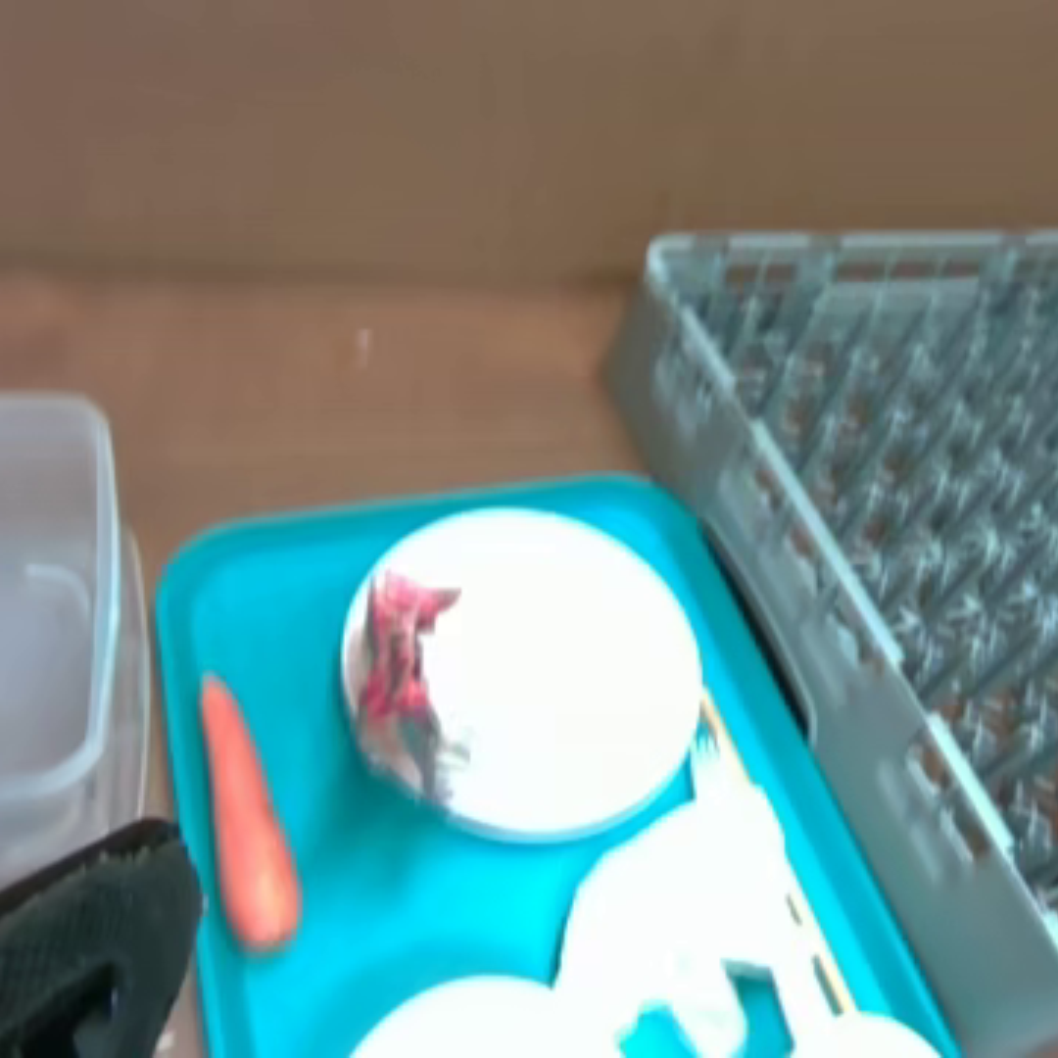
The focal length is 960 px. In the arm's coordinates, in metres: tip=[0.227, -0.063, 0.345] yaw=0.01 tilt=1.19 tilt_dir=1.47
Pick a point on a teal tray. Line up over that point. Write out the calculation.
Teal tray: at (436, 906)
Where the gripper would land: below the image
Offset right in the image ≈ 0.004 m
Offset up in the image ≈ 0.114 m
Image right, in the arm's axes = (cos(yaw), sin(yaw)) = (cos(0.01), sin(0.01)) = (1.000, 0.010)
Image up, in the arm's axes = (-sin(yaw), cos(yaw)) = (-0.010, 1.000)
Move = offset right · image right + offset up · image up = 0.004 · (1.000, 0.010) + 0.114 · (-0.010, 1.000) = (0.003, 0.114) m
Goal = tip + move = (0.227, -0.063) + (0.003, 0.114) = (0.230, 0.051) m
Distance to move = √(0.003² + 0.114²) = 0.114 m
Lined up to begin with (within 0.02 m)? 0.114 ≥ 0.02, so no
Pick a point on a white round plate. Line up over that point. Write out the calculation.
White round plate: at (562, 659)
Where the gripper would land: below the image
Offset right in the image ≈ 0.048 m
Offset up in the image ≈ 0.243 m
Image right, in the arm's axes = (cos(yaw), sin(yaw)) = (cos(0.01), sin(0.01)) = (1.000, 0.010)
Image up, in the arm's axes = (-sin(yaw), cos(yaw)) = (-0.010, 1.000)
Move = offset right · image right + offset up · image up = 0.048 · (1.000, 0.010) + 0.243 · (-0.010, 1.000) = (0.046, 0.243) m
Goal = tip + move = (0.227, -0.063) + (0.046, 0.243) = (0.273, 0.180) m
Distance to move = √(0.046² + 0.243²) = 0.247 m
Lined up to begin with (within 0.02 m)? 0.247 ≥ 0.02, so no
